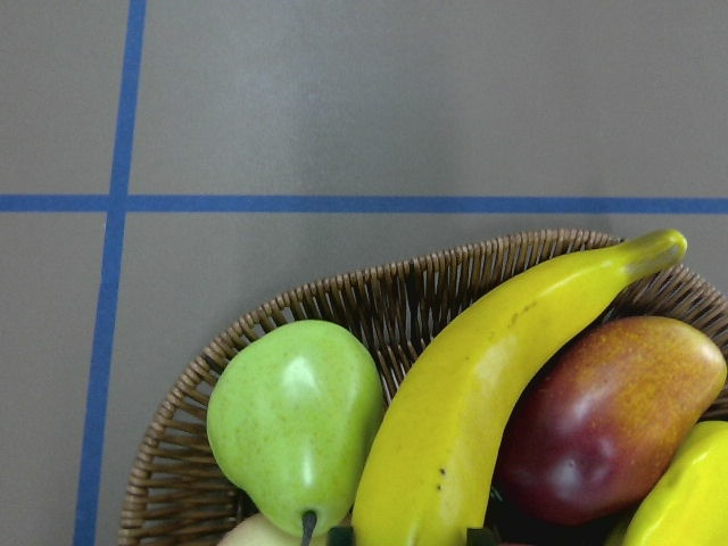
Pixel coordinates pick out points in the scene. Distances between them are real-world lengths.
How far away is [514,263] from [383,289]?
0.223 ft

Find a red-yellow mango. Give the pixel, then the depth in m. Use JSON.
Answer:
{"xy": [615, 414], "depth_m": 0.203}

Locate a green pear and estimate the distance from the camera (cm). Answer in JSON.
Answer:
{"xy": [296, 421], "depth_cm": 19.5}

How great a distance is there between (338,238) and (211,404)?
11.7 cm

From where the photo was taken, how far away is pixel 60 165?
291 millimetres

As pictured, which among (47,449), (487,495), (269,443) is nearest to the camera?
(487,495)

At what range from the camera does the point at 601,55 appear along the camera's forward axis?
0.332 meters

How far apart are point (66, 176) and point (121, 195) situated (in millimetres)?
32

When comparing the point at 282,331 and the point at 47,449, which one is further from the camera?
the point at 47,449

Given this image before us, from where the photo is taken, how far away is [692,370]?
21.6 cm

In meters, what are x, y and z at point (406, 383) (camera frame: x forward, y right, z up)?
(0.182, 0.015, -0.039)

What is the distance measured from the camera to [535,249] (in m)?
0.265

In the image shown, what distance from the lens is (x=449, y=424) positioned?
16.0cm

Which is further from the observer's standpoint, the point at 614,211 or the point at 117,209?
the point at 614,211

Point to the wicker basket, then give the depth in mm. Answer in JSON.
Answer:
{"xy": [377, 298], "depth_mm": 261}

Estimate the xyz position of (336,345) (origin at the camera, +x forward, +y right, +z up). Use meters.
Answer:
(0.219, -0.012, -0.031)

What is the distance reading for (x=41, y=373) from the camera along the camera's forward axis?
0.264 meters

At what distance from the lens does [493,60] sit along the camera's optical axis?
0.326 m

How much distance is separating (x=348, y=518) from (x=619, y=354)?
0.127 metres

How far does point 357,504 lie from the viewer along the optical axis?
157 millimetres
